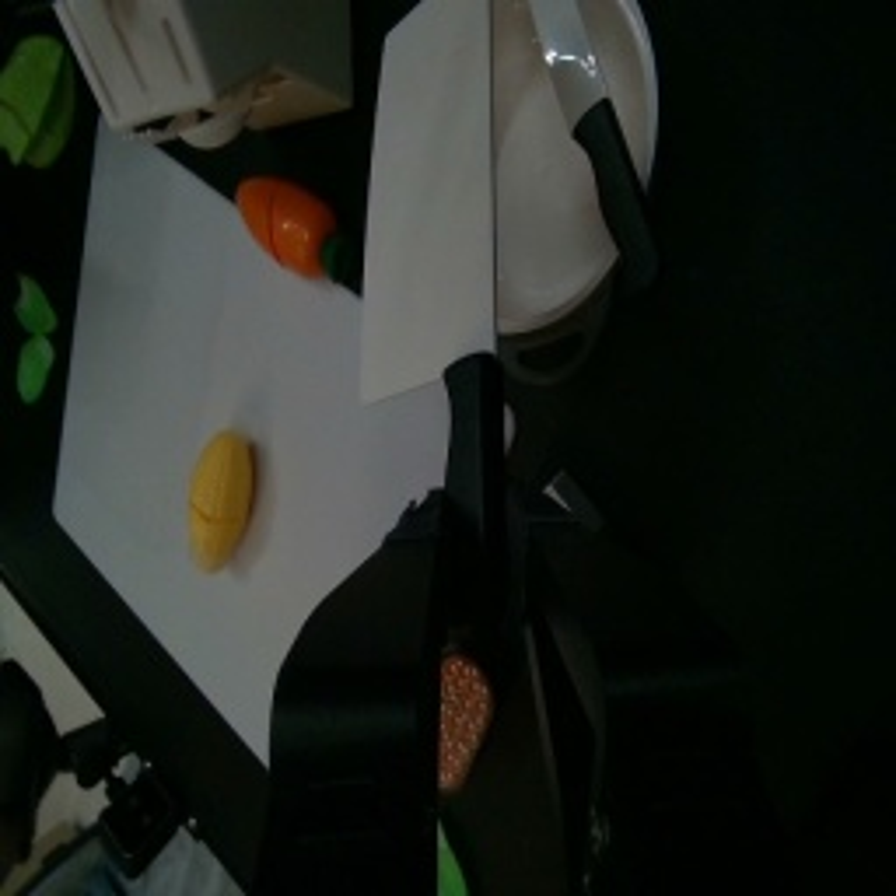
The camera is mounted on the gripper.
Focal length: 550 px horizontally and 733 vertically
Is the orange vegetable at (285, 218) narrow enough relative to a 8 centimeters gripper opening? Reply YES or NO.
YES
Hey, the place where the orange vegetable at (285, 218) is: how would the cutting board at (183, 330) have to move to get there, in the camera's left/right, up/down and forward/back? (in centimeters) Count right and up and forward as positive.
9.9, 3.3, -8.7
